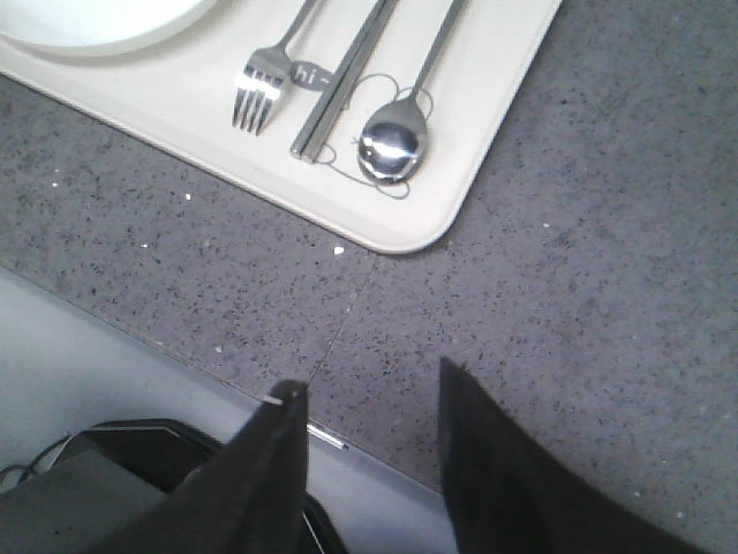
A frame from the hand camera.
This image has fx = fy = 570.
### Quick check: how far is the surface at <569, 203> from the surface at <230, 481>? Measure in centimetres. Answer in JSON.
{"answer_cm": 27.6}

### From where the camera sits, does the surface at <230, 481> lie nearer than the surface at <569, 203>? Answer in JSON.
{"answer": true}

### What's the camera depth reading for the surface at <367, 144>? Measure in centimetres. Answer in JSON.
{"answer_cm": 32.1}

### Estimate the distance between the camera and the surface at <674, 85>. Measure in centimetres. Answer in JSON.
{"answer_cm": 34.0}

